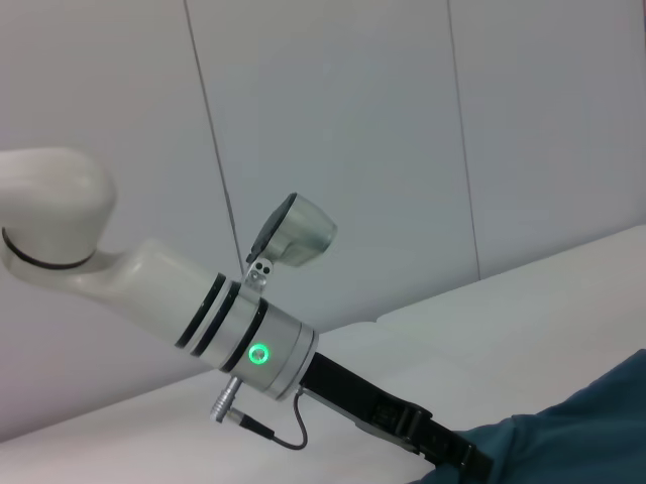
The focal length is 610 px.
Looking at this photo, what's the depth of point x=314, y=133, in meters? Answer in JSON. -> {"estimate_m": 0.818}
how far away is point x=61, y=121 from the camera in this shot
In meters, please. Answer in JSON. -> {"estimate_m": 0.694}
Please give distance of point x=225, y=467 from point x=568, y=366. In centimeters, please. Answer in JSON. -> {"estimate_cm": 36.5}
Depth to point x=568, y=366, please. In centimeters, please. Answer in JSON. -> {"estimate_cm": 64.7}
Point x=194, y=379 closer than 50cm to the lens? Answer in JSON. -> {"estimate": false}
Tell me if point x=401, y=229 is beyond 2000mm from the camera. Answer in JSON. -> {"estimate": false}
